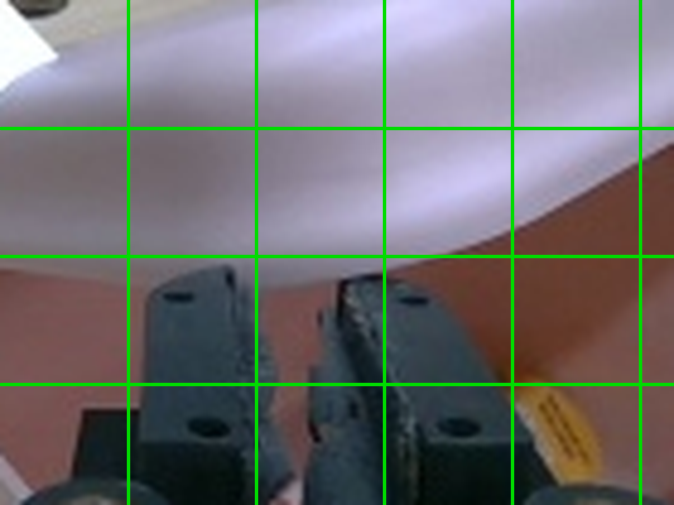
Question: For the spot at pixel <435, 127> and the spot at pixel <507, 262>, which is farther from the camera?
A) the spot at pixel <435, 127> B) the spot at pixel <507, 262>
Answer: B

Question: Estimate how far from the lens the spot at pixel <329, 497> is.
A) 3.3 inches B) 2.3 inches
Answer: A

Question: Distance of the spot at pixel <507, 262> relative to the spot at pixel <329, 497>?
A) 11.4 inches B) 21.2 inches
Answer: A

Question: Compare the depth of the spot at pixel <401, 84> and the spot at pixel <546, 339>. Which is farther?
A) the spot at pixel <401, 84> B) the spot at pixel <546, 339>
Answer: B

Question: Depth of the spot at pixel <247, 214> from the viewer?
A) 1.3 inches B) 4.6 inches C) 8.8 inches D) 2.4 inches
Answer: B

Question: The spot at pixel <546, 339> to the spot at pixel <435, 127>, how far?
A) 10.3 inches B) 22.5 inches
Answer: A

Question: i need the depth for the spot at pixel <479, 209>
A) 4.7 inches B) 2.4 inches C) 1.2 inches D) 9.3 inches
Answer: A

